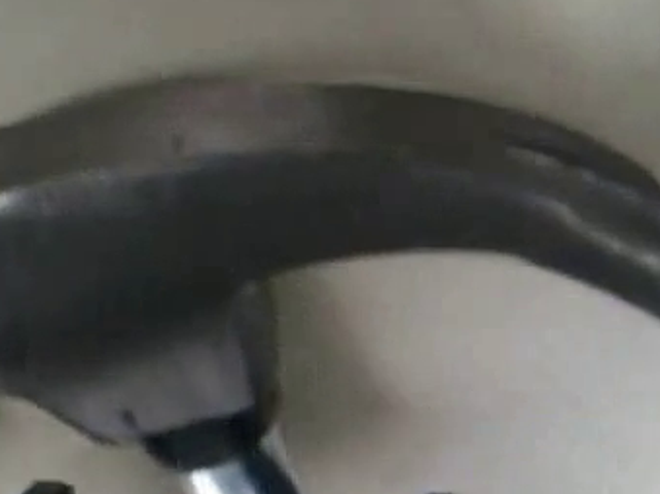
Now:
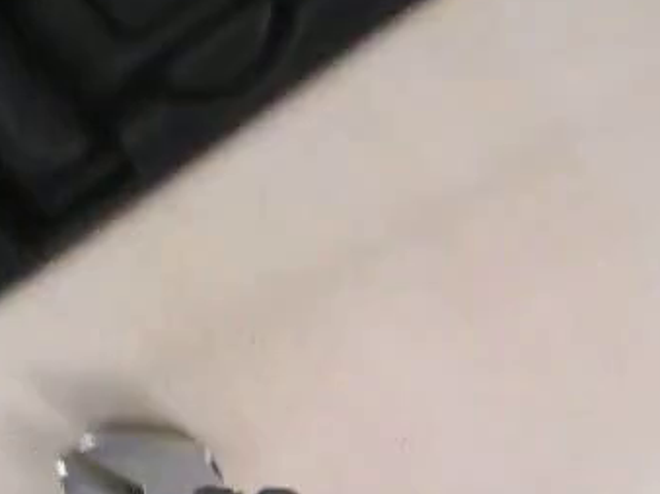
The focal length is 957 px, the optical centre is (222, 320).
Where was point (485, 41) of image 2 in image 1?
out of view
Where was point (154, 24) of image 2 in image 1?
out of view
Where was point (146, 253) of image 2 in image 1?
out of view
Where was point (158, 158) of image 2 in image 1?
out of view
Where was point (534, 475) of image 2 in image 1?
out of view
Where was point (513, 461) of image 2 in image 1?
out of view
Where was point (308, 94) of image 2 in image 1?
out of view
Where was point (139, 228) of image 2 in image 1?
out of view
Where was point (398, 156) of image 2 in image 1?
out of view
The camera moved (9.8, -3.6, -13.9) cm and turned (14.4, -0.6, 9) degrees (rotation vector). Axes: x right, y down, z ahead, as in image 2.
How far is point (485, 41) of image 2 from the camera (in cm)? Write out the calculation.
Same point in image 1: out of view, so can't triangulate
Estimated depth ≈ 21.2 cm
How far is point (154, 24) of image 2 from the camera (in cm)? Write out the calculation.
Same point in image 1: out of view, so can't triangulate
Estimated depth ≈ 20.0 cm
